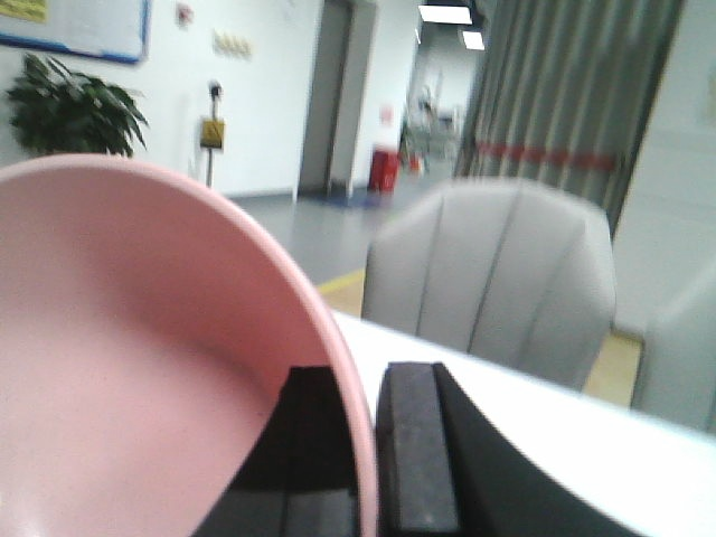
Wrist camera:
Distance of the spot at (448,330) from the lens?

around 1.153 m

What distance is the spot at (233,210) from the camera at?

around 0.106 m

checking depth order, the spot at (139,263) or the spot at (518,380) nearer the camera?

the spot at (139,263)

